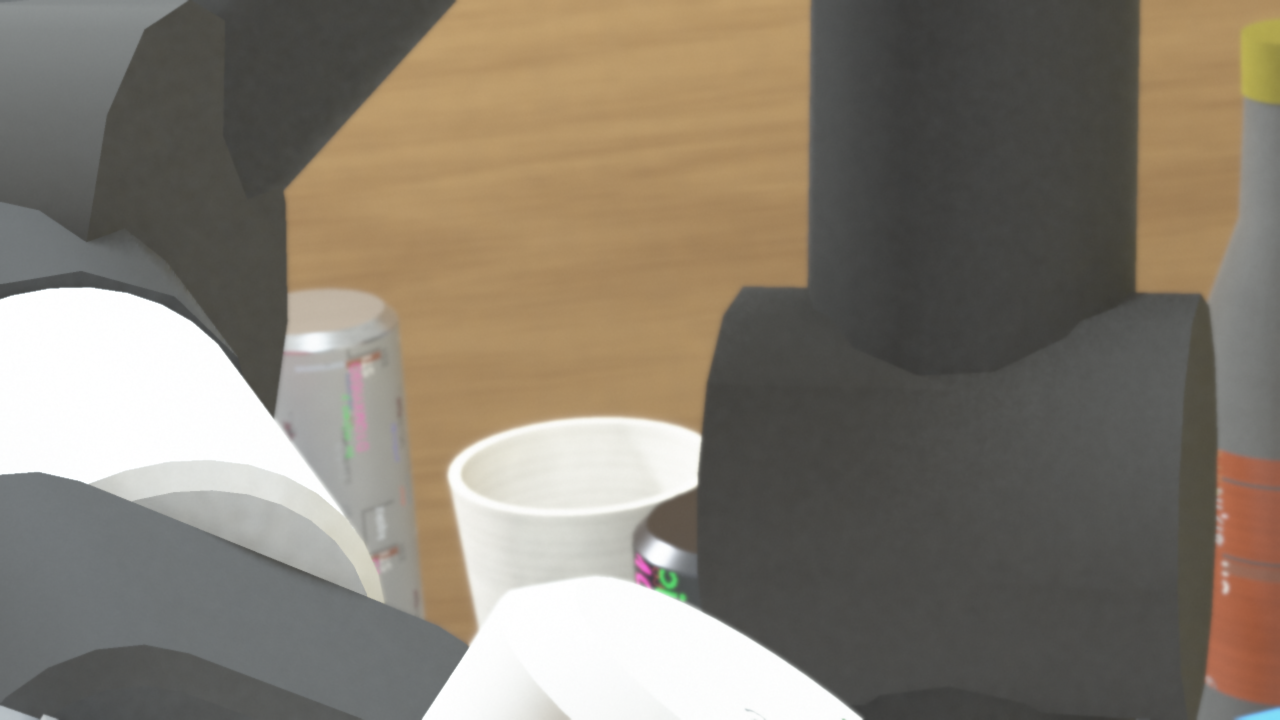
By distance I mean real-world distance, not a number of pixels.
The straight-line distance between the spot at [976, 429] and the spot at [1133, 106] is 0.081m.
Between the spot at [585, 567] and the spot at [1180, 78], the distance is 0.565m.
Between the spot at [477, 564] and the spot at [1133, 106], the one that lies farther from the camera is the spot at [477, 564].
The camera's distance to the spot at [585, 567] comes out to 1.032m.
